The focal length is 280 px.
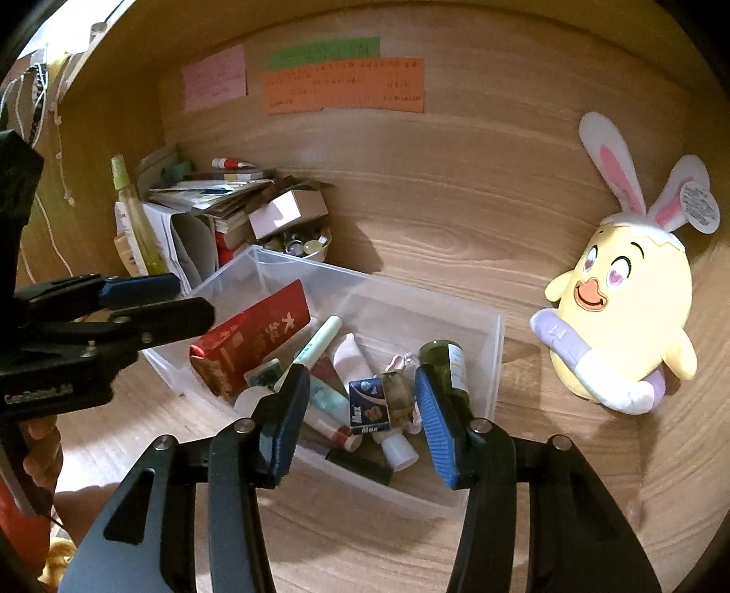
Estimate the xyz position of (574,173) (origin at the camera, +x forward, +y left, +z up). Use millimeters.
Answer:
(208, -226, 136)

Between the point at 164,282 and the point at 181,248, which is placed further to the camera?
the point at 181,248

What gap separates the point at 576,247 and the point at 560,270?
37 millimetres

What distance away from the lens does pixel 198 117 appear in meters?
0.328

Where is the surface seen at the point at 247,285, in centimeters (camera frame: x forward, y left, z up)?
(28.8, 12.0, 1.9)

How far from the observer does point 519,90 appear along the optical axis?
0.184m

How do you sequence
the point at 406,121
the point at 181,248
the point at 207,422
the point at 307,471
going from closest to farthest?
1. the point at 307,471
2. the point at 207,422
3. the point at 406,121
4. the point at 181,248

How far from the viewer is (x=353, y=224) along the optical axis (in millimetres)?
358

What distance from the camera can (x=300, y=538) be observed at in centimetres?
14.1

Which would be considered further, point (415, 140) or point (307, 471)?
point (415, 140)

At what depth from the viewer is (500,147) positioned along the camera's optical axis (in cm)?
23.1

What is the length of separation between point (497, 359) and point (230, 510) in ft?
0.585

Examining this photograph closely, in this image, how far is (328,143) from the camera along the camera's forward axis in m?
0.302

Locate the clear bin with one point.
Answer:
(497,347)

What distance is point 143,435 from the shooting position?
0.613ft

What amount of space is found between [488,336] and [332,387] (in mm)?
140

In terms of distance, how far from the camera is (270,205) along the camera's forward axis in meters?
0.301

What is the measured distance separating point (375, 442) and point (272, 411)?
0.131 meters
